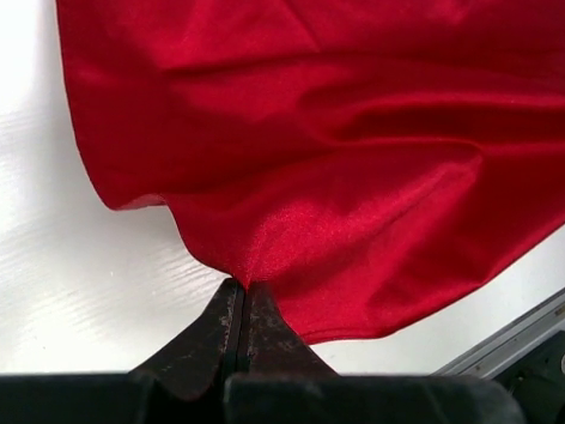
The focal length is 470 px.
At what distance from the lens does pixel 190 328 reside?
10.0 cm

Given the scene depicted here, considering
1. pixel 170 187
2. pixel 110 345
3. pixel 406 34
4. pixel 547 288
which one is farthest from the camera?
pixel 547 288

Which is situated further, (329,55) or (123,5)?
(329,55)

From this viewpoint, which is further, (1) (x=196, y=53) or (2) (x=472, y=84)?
(2) (x=472, y=84)

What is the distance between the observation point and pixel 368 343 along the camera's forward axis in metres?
0.409

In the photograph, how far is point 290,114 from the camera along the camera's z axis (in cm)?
28.2

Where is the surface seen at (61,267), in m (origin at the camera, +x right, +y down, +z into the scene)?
(-0.138, 0.035, 0.285)

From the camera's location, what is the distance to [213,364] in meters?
0.079

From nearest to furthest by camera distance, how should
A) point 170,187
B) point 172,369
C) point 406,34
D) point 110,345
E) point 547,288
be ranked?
1. point 172,369
2. point 170,187
3. point 110,345
4. point 406,34
5. point 547,288

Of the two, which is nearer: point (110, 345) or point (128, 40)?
point (128, 40)

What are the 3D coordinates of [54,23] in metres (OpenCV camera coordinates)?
(-0.132, -0.109, 0.269)

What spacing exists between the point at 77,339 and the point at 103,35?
0.187 meters

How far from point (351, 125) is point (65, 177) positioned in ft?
0.583

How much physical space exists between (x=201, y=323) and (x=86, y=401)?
2.82 inches

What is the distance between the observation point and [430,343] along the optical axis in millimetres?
446

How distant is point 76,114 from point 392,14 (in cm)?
21.9

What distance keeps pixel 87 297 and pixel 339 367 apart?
0.217m

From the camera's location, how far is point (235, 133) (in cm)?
27.2

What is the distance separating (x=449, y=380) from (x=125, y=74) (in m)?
0.275

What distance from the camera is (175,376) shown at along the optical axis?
7.2cm

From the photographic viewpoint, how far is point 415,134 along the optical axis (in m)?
0.306

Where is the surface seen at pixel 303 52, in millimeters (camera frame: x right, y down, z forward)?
(13, -101, 303)

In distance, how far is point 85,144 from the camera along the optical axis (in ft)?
0.885
